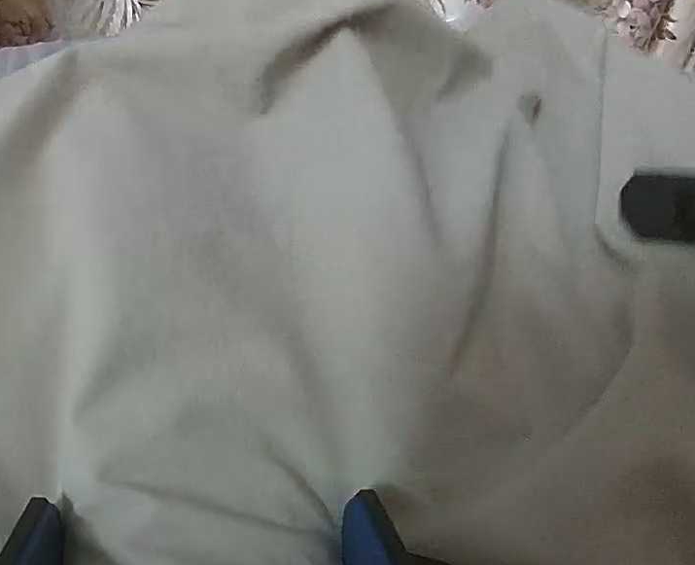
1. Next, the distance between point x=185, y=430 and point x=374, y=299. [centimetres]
approx. 5.0cm
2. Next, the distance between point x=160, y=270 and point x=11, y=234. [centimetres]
approx. 3.6cm
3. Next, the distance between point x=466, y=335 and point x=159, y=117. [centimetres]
approx. 8.9cm
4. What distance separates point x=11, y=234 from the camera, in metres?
approx. 0.117m
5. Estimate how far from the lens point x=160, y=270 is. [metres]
approx. 0.120m
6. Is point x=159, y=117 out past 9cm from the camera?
yes
